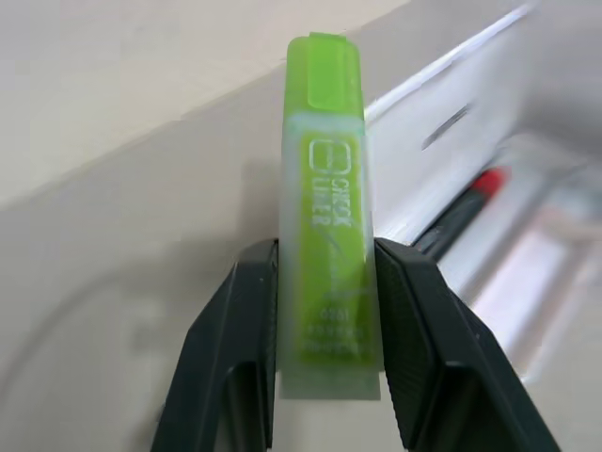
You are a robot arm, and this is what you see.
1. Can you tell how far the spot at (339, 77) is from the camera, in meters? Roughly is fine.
Roughly 0.12 m.
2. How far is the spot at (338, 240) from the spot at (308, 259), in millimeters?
8 mm or so.
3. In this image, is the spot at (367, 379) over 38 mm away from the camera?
Yes.
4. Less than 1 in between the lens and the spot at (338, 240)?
No.
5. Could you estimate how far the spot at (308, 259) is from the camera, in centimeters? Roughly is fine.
Looks like 9 cm.
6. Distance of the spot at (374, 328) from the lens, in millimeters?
Somewhere near 83 mm.
